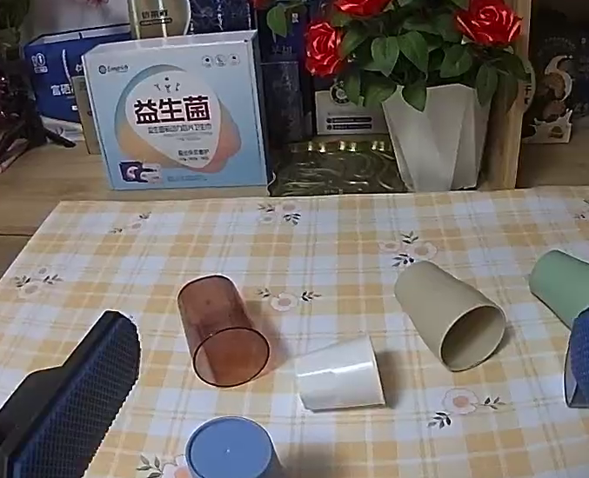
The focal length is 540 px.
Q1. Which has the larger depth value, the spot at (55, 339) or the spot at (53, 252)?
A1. the spot at (53, 252)

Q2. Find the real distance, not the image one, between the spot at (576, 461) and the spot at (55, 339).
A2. ~20.5 in

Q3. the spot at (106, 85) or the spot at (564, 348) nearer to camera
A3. the spot at (564, 348)

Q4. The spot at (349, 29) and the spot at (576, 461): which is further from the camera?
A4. the spot at (349, 29)

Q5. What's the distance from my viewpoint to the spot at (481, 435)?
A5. ~16.1 in

